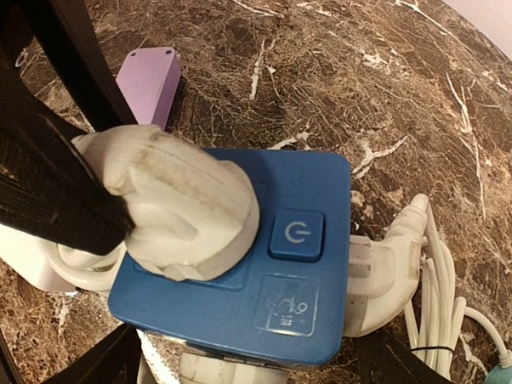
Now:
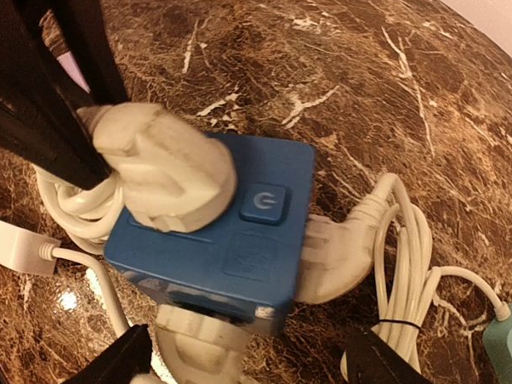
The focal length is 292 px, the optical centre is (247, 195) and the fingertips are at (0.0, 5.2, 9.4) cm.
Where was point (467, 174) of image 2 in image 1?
[510, 237]
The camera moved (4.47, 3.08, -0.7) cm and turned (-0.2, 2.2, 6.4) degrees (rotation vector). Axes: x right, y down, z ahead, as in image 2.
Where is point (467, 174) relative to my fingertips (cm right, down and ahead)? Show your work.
In image 1: (510, 237)
Lens distortion: too large to triangulate
Estimated depth ≈ 21.1 cm
Right of the camera ≈ 19.9 cm
Down from the camera ≈ -1.9 cm
Offset = (right, down, depth) - fingertips = (19.9, -1.9, 21.1) - (0.0, 5.2, 9.4) = (19.9, -7.1, 11.7) cm
Between the fingers? no
